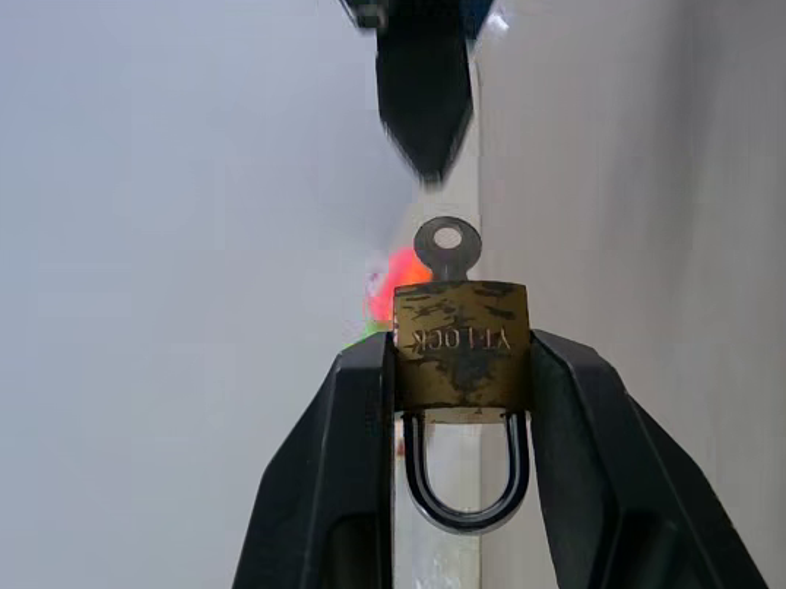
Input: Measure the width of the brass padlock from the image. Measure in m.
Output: Approximately 0.022 meters.
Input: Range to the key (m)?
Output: Approximately 0.112 meters.
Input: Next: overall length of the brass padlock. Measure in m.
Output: Approximately 0.057 meters.
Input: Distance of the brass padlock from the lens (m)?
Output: Approximately 0.088 meters.
